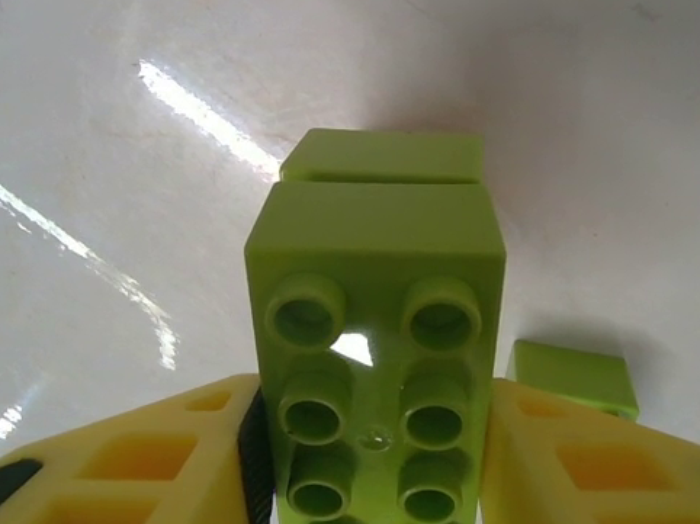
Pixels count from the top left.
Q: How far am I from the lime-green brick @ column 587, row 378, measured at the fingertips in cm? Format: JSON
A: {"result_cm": 8.7}
